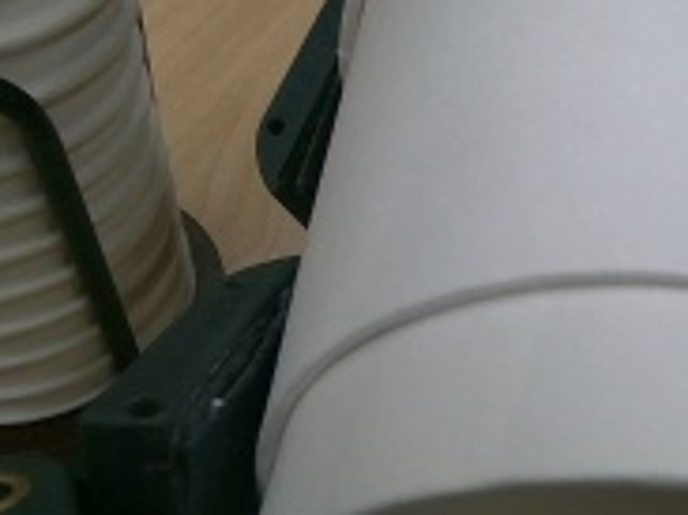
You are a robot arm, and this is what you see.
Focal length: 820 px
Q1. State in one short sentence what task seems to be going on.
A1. The gripper seems to be handling a smooth white cup-like object, though the exact task isn't clear.

Q2. What depth does the camera see the cup at pixel (629, 276) at? No need to be exact.
A2. 2 inches

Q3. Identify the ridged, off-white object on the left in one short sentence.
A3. It looks like a ribbed cup, though only part of it is in view.

Q4. Measure the point at (129, 298) to the cup at pixel (629, 276), straight line. No need to be exact.
A4. 8 inches

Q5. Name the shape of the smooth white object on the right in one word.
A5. Cylindrical

